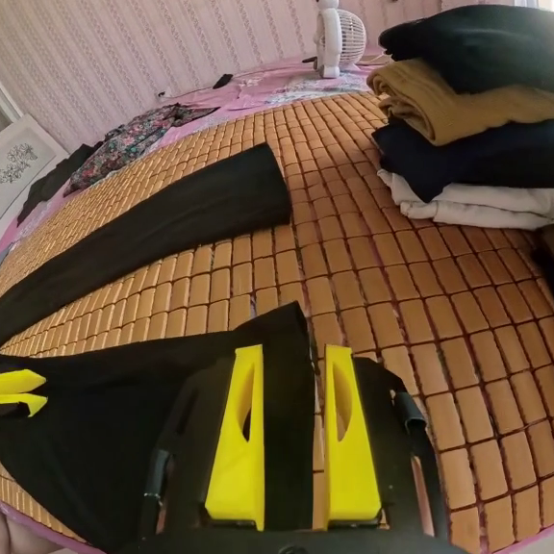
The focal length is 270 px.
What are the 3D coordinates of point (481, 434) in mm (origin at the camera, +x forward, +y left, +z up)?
(119, -131, -92)

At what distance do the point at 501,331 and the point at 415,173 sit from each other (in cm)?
14.7

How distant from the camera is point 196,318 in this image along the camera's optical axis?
24.2 cm

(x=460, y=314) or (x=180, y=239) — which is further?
(x=180, y=239)

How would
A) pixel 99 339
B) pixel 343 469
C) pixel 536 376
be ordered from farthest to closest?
pixel 99 339
pixel 536 376
pixel 343 469

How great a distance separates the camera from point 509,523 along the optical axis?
7.5 centimetres

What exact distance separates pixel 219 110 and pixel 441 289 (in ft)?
2.75

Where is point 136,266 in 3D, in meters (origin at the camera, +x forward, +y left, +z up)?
(0.330, 0.182, 0.020)

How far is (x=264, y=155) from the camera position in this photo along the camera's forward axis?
41.4cm

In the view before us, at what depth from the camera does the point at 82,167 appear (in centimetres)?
73.5

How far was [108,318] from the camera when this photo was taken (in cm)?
28.8

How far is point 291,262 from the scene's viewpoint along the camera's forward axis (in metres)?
0.25

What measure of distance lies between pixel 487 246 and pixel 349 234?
0.437 feet

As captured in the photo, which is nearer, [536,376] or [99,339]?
[536,376]

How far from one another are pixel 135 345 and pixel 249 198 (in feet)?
0.71

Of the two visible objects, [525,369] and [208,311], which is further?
[208,311]

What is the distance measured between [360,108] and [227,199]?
0.36m

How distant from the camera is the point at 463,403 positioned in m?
0.14

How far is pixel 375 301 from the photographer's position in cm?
20.3

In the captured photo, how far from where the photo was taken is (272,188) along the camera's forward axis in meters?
0.34

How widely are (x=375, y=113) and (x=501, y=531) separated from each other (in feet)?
1.97

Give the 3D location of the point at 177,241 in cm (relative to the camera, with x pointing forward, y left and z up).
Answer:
(32.5, 12.2, 4.7)

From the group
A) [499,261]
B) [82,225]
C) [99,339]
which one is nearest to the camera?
[499,261]
